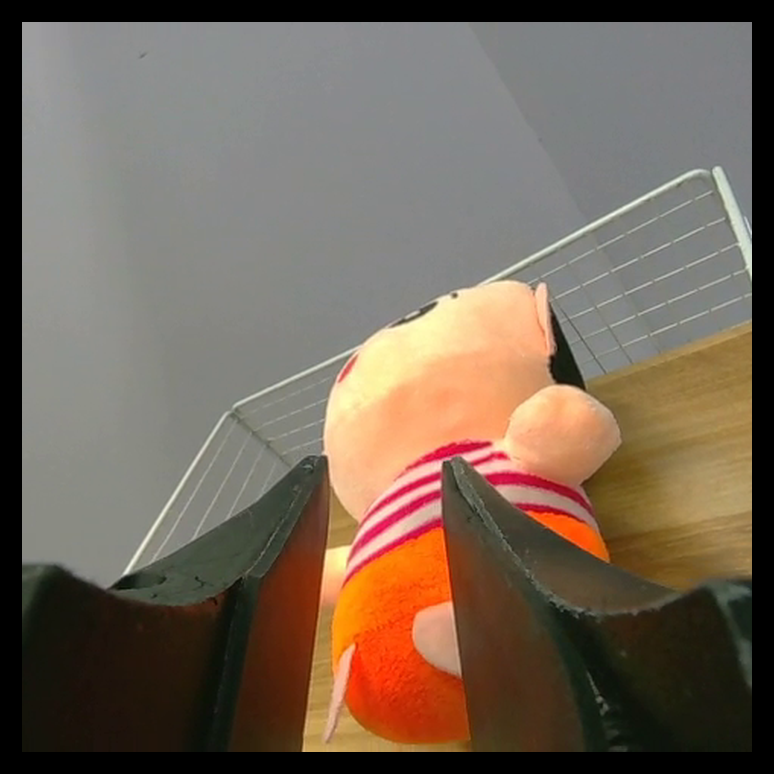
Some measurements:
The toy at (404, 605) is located four centimetres from the end effector's fingertips.
